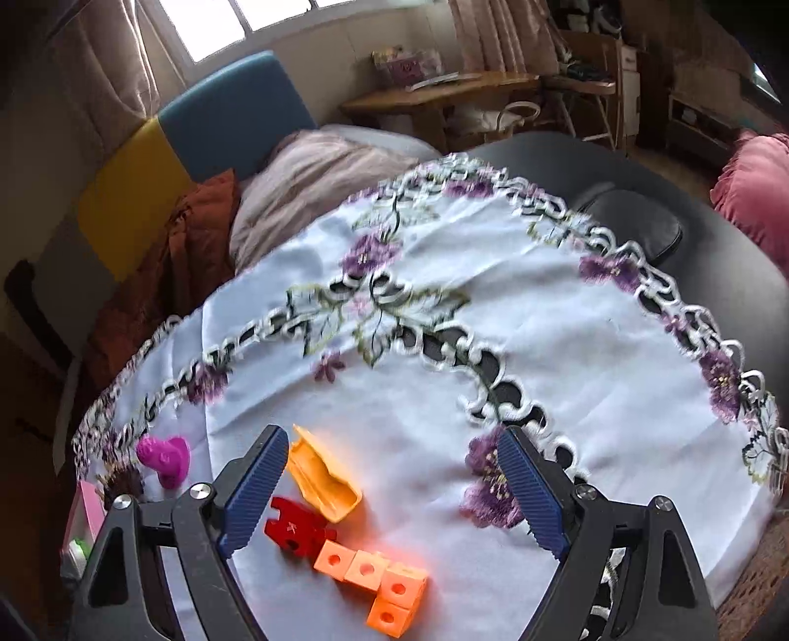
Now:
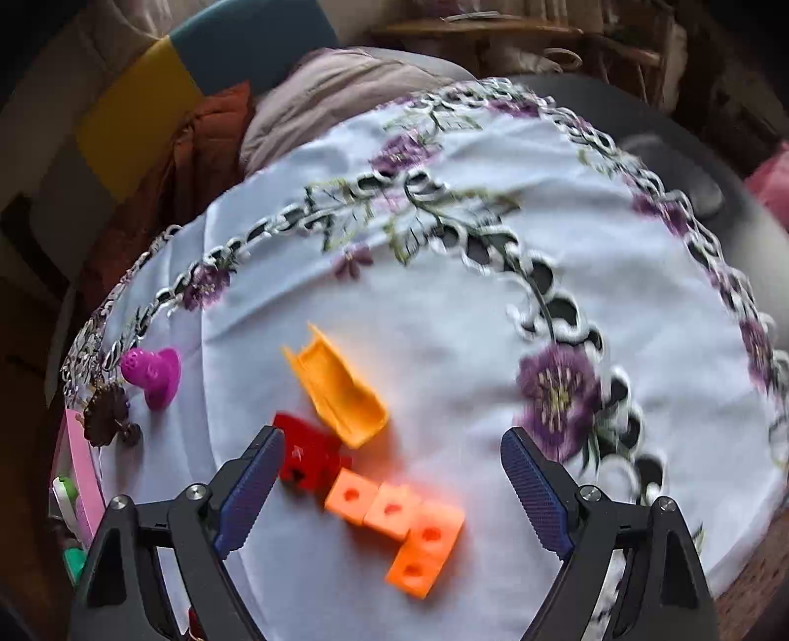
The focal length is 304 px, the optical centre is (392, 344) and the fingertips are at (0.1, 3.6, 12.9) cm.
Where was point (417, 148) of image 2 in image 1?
[381, 247]
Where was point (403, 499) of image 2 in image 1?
[375, 561]
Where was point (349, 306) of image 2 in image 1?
[327, 407]
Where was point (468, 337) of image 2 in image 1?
[425, 427]
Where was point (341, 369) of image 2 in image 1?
[322, 463]
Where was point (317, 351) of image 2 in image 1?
[302, 447]
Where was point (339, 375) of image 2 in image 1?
[320, 467]
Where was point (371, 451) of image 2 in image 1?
[350, 528]
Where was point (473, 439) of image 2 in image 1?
[433, 511]
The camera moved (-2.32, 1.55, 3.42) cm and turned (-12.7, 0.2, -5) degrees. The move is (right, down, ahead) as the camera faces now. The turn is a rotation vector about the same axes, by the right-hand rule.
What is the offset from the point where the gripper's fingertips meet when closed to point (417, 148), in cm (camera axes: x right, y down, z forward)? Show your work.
Same point in image 1: (381, 247)
Lens distortion: too large to triangulate
Estimated depth ≈ 23.1 cm
Right of the camera ≈ 2.2 cm
Down from the camera ≈ -17.6 cm
Offset = (right, down, depth) − fingertips = (2.2, -17.6, 23.1) − (0.1, 3.6, 12.9) = (2.1, -21.2, 10.2) cm
Between the fingers? no
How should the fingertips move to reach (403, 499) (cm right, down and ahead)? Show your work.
Same point in image 1: (375, 561)
Lens distortion: too large to triangulate
Estimated depth ≈ 11.7 cm
Right of the camera ≈ 0.5 cm
Down from the camera ≈ 6.5 cm
Offset = (right, down, depth) − fingertips = (0.5, 6.5, 11.7) − (0.1, 3.6, 12.9) = (0.4, 2.9, -1.2) cm
Between the fingers? no
